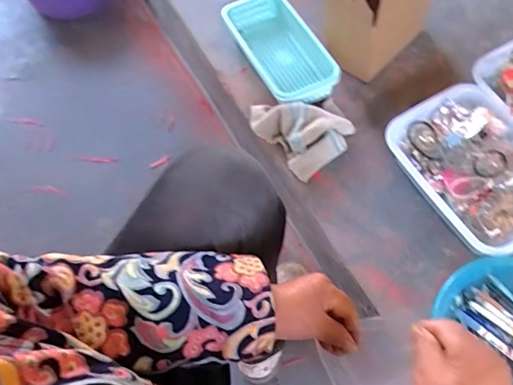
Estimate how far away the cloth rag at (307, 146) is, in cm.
78.5
